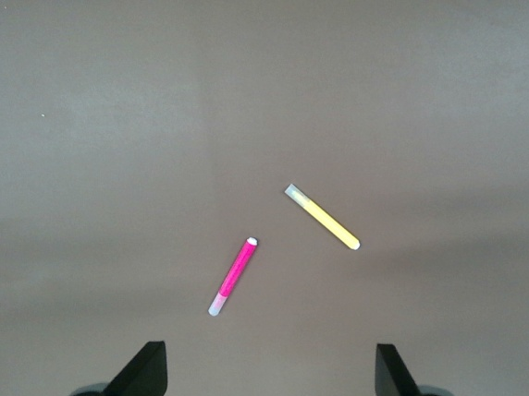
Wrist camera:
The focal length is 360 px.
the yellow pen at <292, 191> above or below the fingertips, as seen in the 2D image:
above
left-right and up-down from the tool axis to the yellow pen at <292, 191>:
right 0.6 cm and up 6.4 cm
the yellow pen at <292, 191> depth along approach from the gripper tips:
33.8 cm
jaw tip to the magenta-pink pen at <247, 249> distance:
35.6 cm
